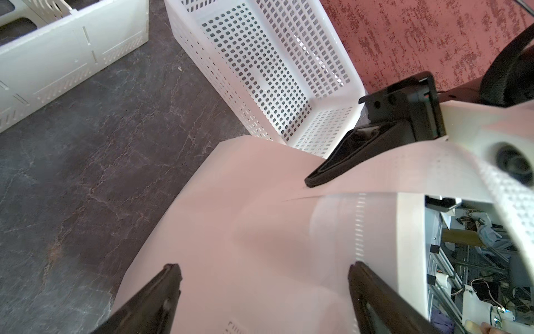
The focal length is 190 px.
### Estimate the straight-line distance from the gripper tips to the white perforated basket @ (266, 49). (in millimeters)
409 millimeters

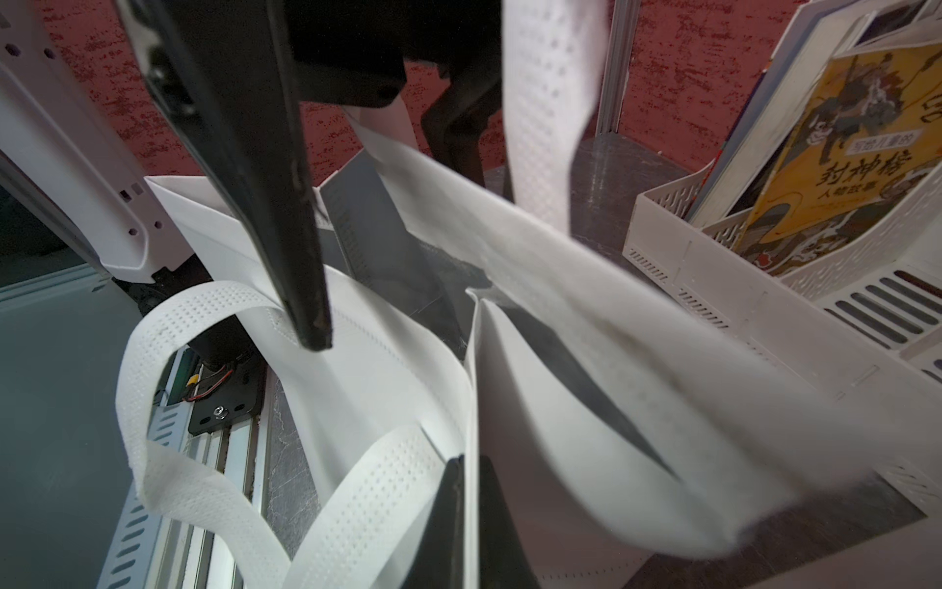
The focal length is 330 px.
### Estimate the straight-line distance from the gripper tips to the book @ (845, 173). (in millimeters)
408 millimeters

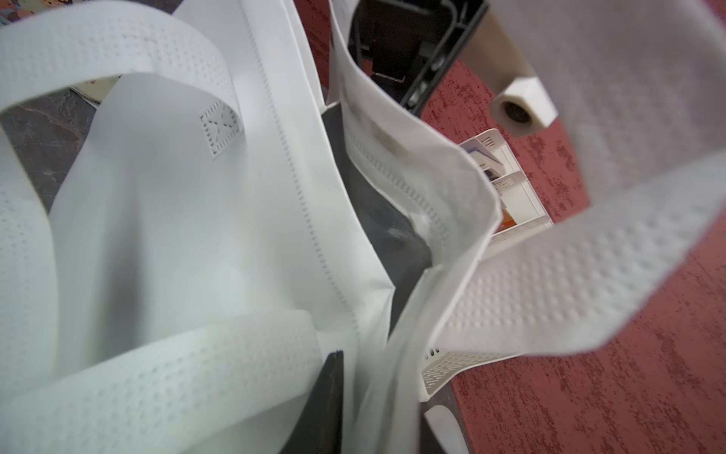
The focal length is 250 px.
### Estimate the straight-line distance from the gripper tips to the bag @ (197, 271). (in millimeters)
81 millimeters

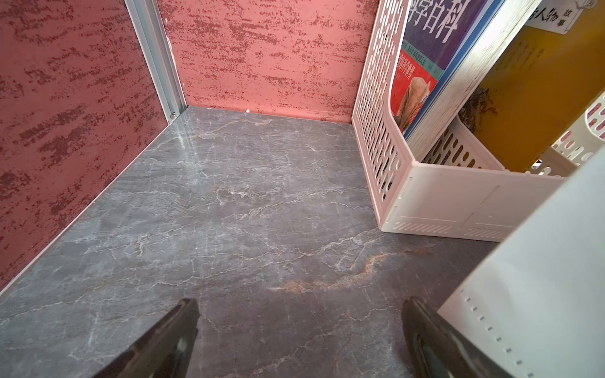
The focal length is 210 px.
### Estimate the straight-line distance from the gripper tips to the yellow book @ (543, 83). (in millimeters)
262 millimeters

